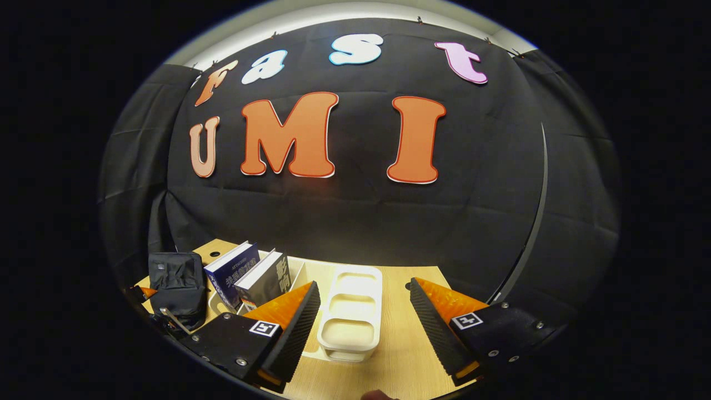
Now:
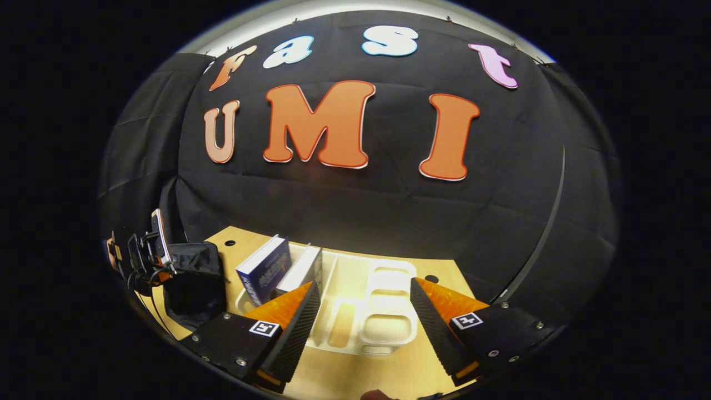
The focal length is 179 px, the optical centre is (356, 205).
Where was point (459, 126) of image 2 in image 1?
[425, 128]
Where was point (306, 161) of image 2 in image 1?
[278, 173]
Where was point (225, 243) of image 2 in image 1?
[210, 254]
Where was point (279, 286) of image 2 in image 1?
[240, 285]
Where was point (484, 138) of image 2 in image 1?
[453, 137]
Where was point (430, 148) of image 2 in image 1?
[396, 152]
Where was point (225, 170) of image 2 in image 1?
[209, 184]
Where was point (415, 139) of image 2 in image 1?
[380, 144]
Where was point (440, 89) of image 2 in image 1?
[403, 92]
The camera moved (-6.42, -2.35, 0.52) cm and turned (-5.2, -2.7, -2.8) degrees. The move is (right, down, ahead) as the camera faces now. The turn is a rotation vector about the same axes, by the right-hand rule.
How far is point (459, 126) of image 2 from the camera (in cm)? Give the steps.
Same point in image 1: (425, 128)
Lens distortion: too large to triangulate
Depth ~ 40.7 cm
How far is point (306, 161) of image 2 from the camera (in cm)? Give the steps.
Same point in image 1: (278, 173)
Lens distortion: too large to triangulate
Depth ~ 52.0 cm
